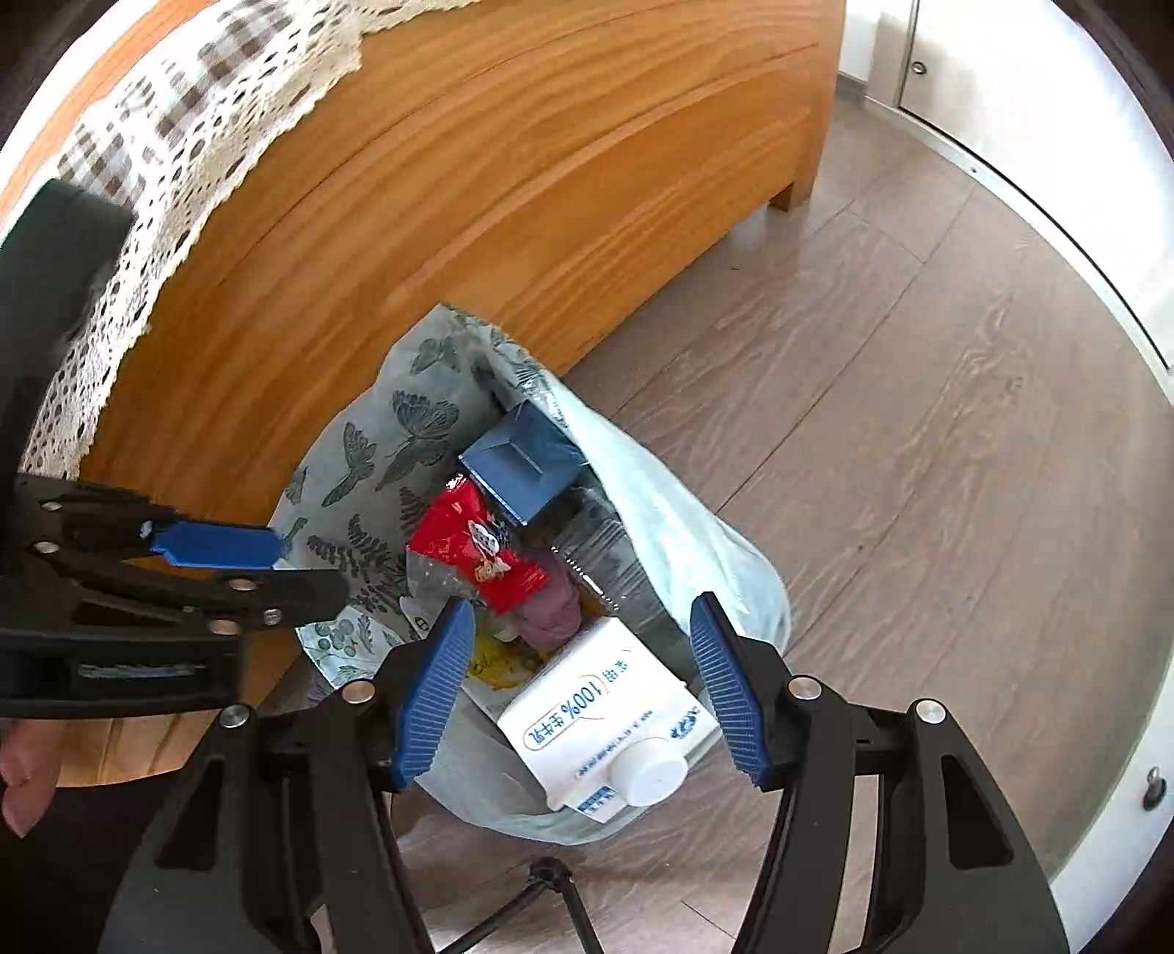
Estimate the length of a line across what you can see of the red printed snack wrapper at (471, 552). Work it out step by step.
Actual size ≈ 9.5 cm
Edges: (431, 503), (515, 606)
Size in pixels = √((515 − 431)² + (606 − 503)²) = 133 px
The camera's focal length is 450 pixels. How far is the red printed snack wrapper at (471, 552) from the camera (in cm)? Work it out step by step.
Distance = focal length × actual size ÷ size in pixels = 450 × 9.5 ÷ 133 = 32.1 cm
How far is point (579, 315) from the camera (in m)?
0.359
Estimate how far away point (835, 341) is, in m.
0.439
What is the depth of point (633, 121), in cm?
22.0
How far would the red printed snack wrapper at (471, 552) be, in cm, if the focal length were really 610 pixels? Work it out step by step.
Distance = focal length × actual size ÷ size in pixels = 610 × 9.5 ÷ 133 = 43.6 cm
